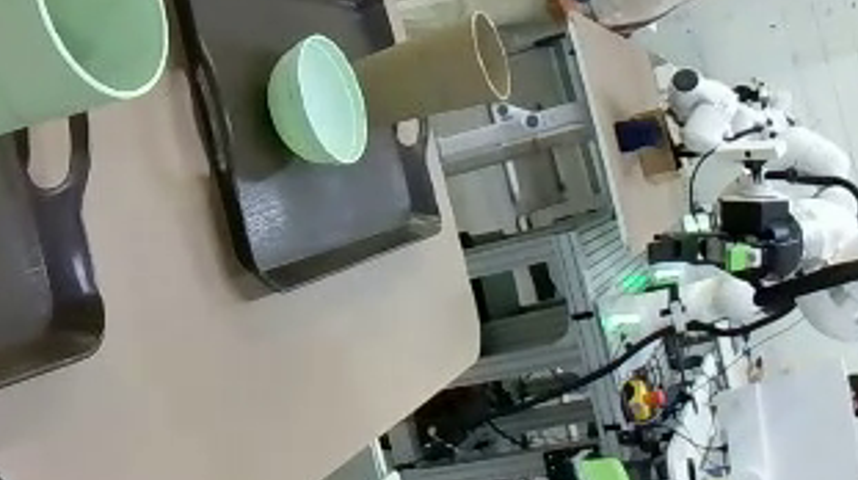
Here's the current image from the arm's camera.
- To drag the tan-brown cup located at 456,67 away from the pale green cup located at 26,48, should I pull it leftward in the picture?
- no
- Answer true or false: the tan-brown cup located at 456,67 is to the right of the pale green cup located at 26,48.
- true
- If a sensor reports each object's distance from the lens in meters, which reading would be higher, the tan-brown cup located at 456,67 or the pale green cup located at 26,48?
- the tan-brown cup
- If the two were slid sideways, each keeping its distance from the camera, until they overlapped in the picture, which of the tan-brown cup located at 456,67 or the pale green cup located at 26,48 would be partly hidden?
- the tan-brown cup
